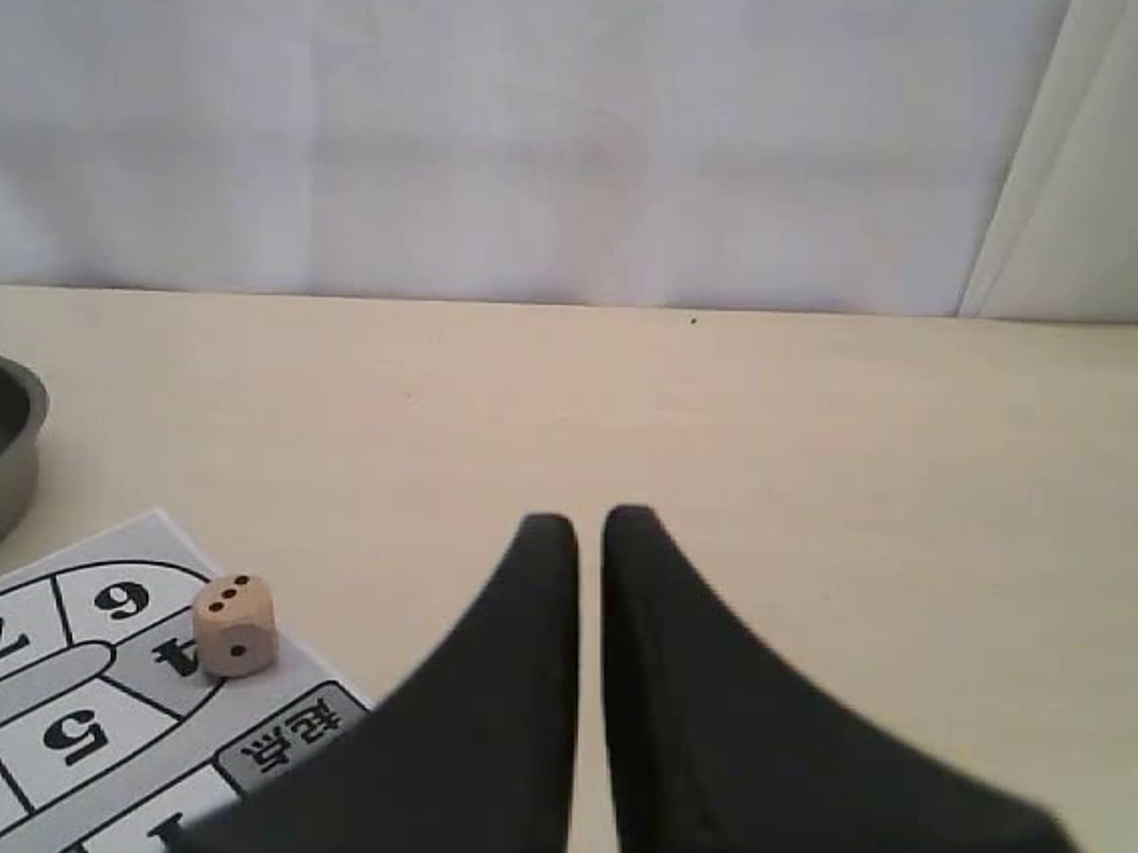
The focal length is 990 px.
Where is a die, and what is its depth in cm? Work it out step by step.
Pixel: (233, 613)
Edges: (228, 576), (240, 675)
Size in the image = sqrt((240 - 228)^2 + (675 - 576)^2) = 100 px
Actual size ≈ 3.9 cm
Depth = focal length * actual size / size in the image = 990 * 3.9 / 100 = 38.6 cm
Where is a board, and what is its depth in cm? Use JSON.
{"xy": [73, 731], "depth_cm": 36.8}
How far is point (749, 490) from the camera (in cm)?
52.4
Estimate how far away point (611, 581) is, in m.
0.100
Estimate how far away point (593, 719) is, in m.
0.380
